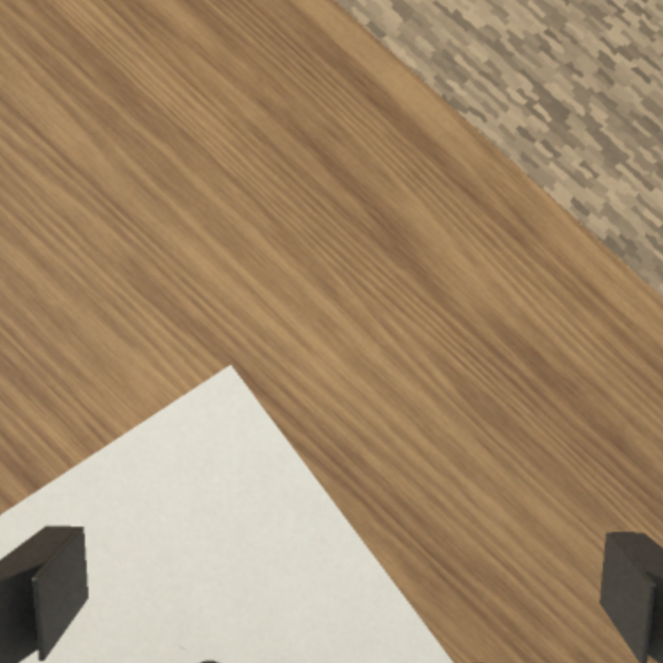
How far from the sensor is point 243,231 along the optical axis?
0.843ft

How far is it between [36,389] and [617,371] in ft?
0.63

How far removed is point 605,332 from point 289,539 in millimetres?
134

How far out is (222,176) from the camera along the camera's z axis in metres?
0.26

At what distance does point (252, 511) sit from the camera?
8.77 inches

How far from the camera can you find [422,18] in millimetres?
1420

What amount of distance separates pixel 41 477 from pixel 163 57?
0.508 ft

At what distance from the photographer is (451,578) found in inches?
8.82

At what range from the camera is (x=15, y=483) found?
0.22m

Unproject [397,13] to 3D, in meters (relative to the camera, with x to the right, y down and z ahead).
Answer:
(0.124, -0.586, 1.416)

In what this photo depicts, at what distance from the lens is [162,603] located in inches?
8.27

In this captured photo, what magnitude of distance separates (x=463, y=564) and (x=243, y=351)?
9.8 centimetres

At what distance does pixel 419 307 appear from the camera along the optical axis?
0.839ft

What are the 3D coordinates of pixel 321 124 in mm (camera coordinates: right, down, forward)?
(-3, -75, 276)

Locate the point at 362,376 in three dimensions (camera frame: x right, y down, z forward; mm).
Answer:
(10, 15, 244)

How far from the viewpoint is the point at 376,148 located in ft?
0.91
